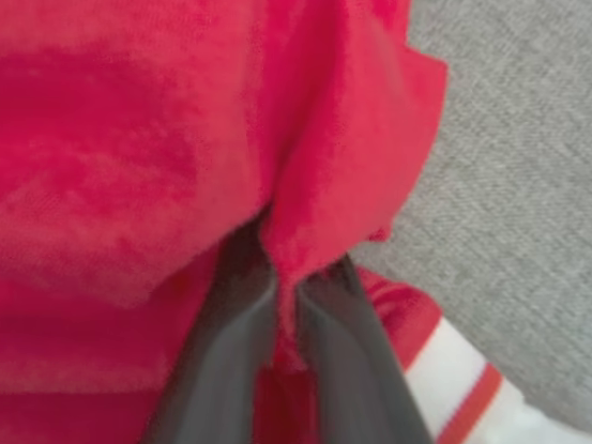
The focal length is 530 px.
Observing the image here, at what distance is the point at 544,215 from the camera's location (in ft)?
0.37

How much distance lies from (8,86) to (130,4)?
2.3 centimetres

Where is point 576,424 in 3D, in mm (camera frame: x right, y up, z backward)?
(55, -39, -110)

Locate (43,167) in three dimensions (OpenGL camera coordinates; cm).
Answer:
(-4.0, 0.9, -8.1)

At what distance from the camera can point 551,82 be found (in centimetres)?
11.6

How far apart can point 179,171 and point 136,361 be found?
0.109 ft

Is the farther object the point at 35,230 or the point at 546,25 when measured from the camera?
the point at 546,25

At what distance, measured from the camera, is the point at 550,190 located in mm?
113

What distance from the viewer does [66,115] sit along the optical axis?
0.08m

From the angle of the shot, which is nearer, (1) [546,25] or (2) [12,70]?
(2) [12,70]

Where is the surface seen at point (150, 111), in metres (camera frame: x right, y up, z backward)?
(-0.022, 0.017, -0.078)

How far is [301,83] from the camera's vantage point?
0.09 metres

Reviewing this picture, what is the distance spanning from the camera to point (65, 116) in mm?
81

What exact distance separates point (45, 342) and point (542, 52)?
0.383 ft

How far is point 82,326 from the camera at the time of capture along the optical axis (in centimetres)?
9.0

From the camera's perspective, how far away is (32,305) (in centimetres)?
8.8

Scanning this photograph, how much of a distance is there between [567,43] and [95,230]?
109mm

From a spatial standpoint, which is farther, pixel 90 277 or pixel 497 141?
pixel 497 141

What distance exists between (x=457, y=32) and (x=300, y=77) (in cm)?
4.6

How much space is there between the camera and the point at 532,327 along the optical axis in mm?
110
